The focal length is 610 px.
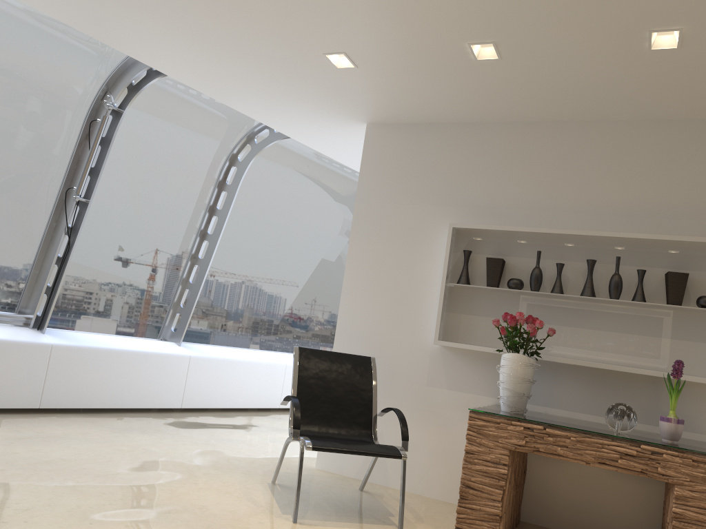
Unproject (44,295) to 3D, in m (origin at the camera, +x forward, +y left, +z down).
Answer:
(5.76, 2.90, 0.29)

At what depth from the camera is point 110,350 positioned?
19.5 feet

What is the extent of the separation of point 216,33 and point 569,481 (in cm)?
380

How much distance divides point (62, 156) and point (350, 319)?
304 centimetres

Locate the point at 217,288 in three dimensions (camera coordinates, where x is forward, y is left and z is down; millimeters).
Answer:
(7359, 1631, 295)

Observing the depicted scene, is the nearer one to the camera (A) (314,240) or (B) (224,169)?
(B) (224,169)

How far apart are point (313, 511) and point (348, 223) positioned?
541cm

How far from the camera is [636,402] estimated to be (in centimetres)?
406

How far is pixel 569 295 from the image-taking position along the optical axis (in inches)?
165

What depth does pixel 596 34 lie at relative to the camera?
3342 millimetres

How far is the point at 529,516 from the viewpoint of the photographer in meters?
4.21

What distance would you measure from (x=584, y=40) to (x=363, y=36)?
4.20ft

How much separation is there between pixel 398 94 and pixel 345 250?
4.46 metres

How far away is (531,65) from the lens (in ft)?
12.5

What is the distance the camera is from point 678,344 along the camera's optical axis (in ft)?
12.7

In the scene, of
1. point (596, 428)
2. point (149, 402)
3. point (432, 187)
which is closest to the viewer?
point (596, 428)

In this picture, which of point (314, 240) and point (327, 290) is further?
point (327, 290)

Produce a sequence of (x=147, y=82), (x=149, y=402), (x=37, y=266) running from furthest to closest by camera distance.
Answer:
(x=149, y=402), (x=37, y=266), (x=147, y=82)

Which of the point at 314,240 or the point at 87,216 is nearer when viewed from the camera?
the point at 87,216

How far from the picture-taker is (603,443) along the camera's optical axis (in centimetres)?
340

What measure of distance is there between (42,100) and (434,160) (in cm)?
340

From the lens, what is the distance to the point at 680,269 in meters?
3.94

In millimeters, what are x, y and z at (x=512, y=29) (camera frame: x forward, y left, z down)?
(3418, -892, -1316)
